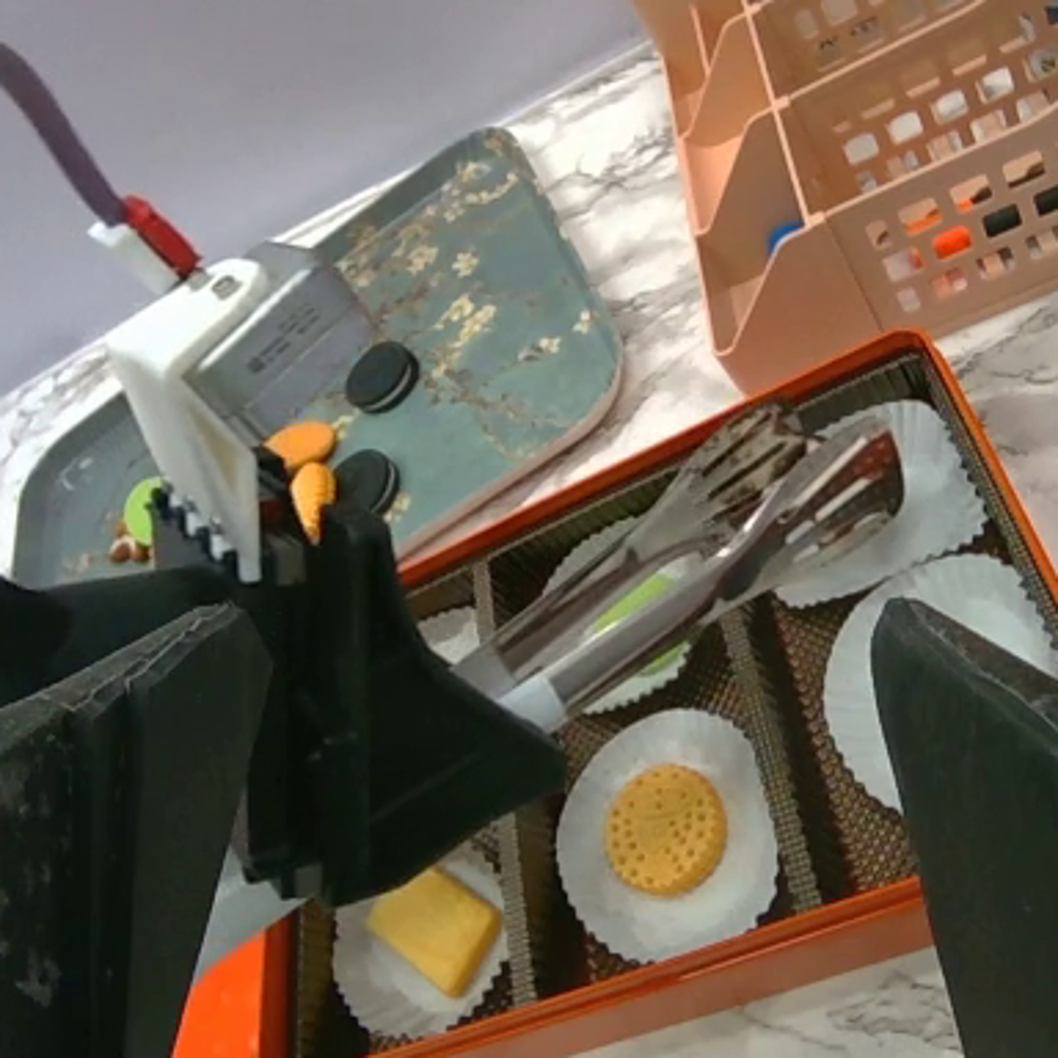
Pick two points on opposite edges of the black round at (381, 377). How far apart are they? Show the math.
Real size ≈ 4.6 cm
Endpoints: (354, 406), (408, 351)
Size in the image = √((408 − 354)² + (406 − 351)²) = 77 px
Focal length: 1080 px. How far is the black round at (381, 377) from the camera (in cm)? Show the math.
Distance = focal length × real size ÷ size in the image = 1080 × 4.6 ÷ 77 = 64.5 cm
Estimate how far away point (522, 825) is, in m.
0.40
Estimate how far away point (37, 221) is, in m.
0.82
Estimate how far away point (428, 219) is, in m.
0.73
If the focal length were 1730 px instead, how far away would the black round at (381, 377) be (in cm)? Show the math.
Distance = focal length × real size ÷ size in the image = 1730 × 4.6 ÷ 77 = 103.4 cm
